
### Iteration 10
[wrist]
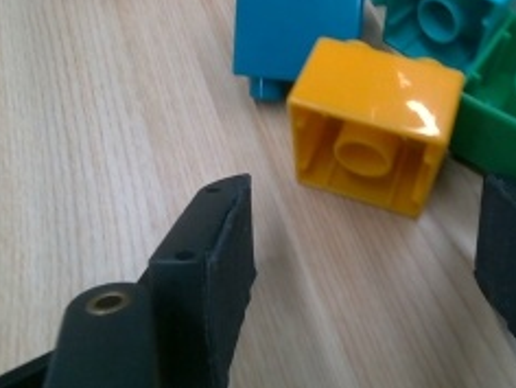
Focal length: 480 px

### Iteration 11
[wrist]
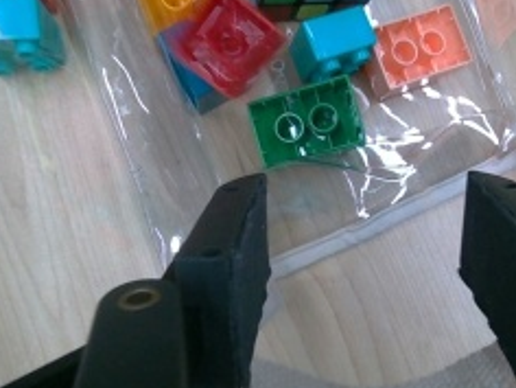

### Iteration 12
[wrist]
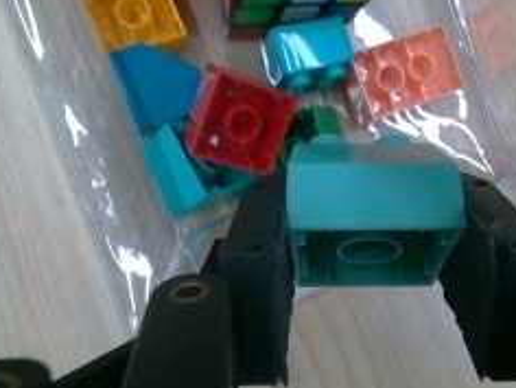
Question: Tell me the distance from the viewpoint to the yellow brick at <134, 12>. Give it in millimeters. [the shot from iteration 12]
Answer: The yellow brick at <134, 12> sits about 186 millimeters away.

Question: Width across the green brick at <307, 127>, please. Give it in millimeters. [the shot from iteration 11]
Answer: About 32 millimeters, judging by the image.

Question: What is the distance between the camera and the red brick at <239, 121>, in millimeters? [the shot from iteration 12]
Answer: Around 173 millimeters.

